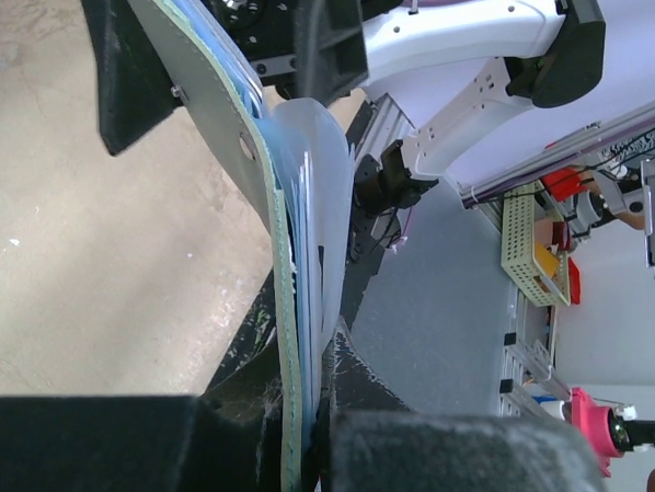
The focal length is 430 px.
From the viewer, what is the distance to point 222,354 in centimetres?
49.0

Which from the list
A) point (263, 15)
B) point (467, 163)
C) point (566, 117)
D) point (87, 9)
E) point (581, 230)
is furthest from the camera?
point (581, 230)

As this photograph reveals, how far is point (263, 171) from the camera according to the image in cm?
8.2

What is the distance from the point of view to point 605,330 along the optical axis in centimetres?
272.5

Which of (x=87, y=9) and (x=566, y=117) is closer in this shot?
(x=87, y=9)

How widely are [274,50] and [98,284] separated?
30.2cm

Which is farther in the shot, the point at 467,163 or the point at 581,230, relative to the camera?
the point at 581,230

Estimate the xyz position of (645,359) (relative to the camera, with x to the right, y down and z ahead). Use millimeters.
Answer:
(1889, 676, 2427)

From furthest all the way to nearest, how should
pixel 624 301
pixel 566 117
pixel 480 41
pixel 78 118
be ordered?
pixel 624 301, pixel 566 117, pixel 78 118, pixel 480 41

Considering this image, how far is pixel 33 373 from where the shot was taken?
0.370m

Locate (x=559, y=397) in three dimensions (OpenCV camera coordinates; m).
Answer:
(0.552, 0.360, 0.983)

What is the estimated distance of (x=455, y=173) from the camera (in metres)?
0.990

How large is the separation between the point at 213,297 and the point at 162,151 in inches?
7.30

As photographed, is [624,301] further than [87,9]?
Yes

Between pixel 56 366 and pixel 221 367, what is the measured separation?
0.162 metres

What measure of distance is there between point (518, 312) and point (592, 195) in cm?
67.9

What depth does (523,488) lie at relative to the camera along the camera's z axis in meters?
0.029

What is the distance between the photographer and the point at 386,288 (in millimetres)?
706

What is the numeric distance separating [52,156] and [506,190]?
0.859m

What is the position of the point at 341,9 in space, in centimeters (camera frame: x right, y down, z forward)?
(0.7, -12.0, 21.6)

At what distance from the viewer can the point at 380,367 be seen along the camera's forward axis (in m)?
0.642

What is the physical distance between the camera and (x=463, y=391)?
2.505ft

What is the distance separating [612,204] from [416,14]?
76.0 centimetres
